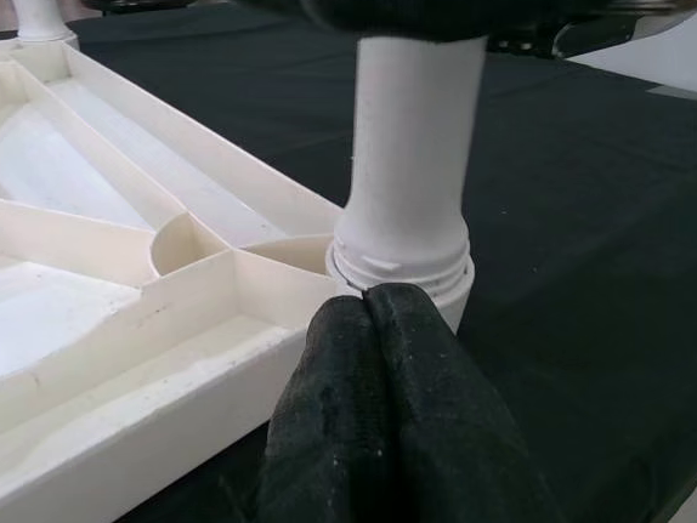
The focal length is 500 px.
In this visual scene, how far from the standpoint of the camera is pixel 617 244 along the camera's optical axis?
247 mm

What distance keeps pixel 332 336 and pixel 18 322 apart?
0.15 meters

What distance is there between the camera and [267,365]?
139 millimetres

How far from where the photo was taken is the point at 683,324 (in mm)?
198

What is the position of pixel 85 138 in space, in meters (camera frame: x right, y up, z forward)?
(-0.151, 0.071, 0.280)

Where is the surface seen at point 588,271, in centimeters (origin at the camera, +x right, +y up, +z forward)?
(10.8, -0.4, 22.7)

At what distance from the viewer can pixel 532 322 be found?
197 mm

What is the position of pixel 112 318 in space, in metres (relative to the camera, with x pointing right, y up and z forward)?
(-0.064, -0.015, 0.133)

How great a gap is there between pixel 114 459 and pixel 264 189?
5.61 inches

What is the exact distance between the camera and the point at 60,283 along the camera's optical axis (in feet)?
0.63

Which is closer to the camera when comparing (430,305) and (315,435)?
(315,435)

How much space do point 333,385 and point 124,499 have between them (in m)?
0.09

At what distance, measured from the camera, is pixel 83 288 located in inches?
7.48

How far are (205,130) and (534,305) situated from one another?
0.608ft

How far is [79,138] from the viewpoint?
0.943ft

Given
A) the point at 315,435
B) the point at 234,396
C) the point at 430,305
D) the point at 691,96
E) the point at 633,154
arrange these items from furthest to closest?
1. the point at 691,96
2. the point at 633,154
3. the point at 234,396
4. the point at 430,305
5. the point at 315,435

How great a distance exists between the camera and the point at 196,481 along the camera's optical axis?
0.452ft

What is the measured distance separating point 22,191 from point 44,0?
11.33 inches

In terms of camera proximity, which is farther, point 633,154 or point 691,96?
point 691,96

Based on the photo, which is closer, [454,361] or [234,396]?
[454,361]

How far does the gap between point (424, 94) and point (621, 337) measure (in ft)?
0.43

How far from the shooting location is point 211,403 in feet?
0.42

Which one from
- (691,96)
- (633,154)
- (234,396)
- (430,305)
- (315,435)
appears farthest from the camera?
(691,96)
